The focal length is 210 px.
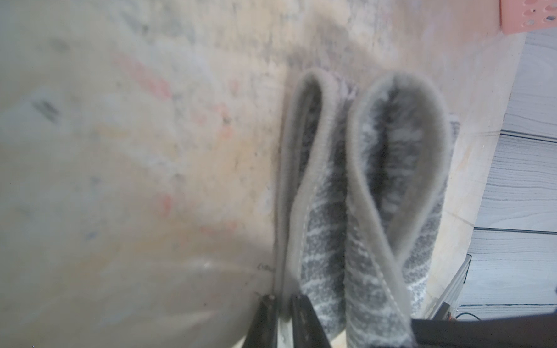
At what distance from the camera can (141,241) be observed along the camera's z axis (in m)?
0.06

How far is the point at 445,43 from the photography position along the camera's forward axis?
0.527 ft

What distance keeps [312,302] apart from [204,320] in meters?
0.05

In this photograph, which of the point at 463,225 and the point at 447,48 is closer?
the point at 447,48

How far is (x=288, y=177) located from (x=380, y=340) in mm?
69

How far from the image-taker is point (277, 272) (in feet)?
0.29

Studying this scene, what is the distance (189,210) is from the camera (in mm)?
62

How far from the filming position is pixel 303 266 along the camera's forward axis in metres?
0.09

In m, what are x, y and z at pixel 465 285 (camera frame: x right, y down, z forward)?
(0.508, 0.285, 0.573)

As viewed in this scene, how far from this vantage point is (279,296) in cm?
9.0

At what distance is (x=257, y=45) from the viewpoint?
0.07 m

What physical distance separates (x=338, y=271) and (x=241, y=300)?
0.04 metres

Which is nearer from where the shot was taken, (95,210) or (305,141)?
(95,210)

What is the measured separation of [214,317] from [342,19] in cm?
11.8

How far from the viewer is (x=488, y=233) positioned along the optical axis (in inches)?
21.02

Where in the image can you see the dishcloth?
(361, 193)

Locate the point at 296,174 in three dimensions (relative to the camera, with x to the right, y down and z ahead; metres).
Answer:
(0.007, 0.001, 0.083)

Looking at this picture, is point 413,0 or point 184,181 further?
point 413,0
